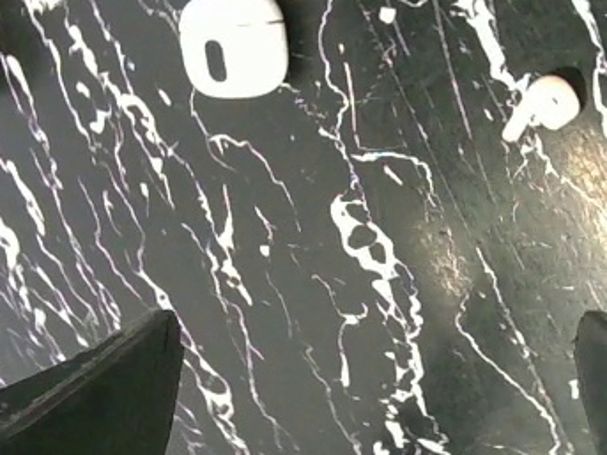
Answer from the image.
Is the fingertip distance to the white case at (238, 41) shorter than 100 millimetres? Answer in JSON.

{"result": false}

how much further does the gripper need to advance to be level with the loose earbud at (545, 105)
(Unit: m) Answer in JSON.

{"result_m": 0.105}

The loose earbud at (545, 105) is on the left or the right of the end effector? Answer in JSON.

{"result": "right"}

